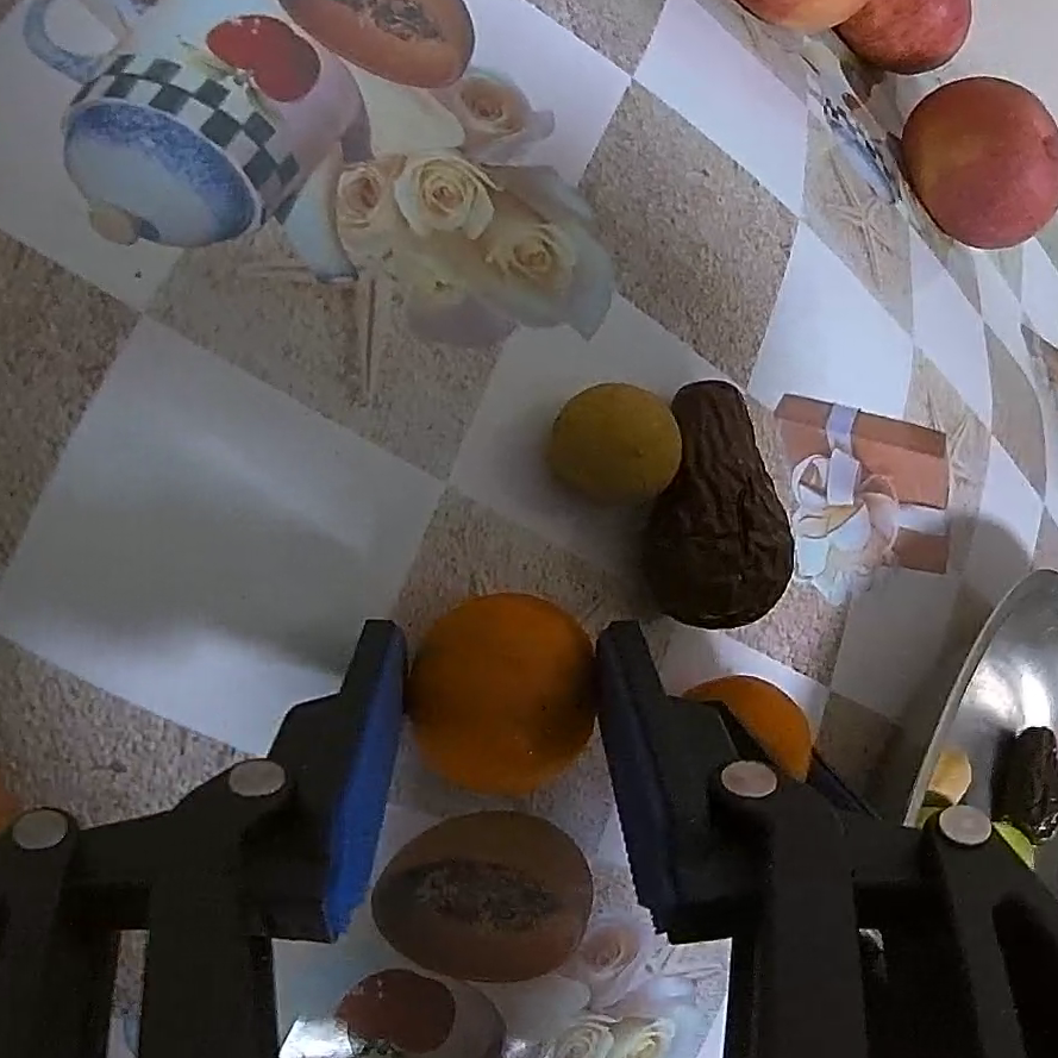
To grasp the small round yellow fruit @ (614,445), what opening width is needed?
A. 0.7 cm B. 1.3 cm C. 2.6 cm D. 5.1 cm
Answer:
C. 2.6 cm
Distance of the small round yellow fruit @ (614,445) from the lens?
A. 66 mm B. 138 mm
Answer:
B. 138 mm
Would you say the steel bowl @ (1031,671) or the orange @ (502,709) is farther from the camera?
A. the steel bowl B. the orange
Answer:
A. the steel bowl
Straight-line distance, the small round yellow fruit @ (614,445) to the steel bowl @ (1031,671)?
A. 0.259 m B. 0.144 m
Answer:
A. 0.259 m
